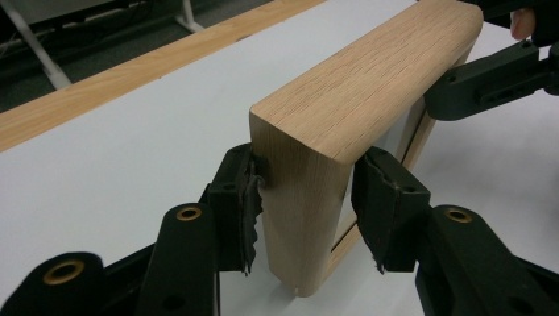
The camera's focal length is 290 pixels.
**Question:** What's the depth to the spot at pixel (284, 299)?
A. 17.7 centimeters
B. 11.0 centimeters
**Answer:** A

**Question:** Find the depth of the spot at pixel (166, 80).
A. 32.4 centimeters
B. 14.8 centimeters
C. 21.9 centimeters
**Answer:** A

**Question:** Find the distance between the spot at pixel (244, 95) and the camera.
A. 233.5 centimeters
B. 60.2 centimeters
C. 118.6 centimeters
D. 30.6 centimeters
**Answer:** D

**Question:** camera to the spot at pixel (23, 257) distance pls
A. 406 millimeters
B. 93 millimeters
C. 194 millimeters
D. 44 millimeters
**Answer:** C

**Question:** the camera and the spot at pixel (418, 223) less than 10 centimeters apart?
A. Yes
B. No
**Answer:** A

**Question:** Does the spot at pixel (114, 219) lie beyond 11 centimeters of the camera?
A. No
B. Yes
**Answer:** B

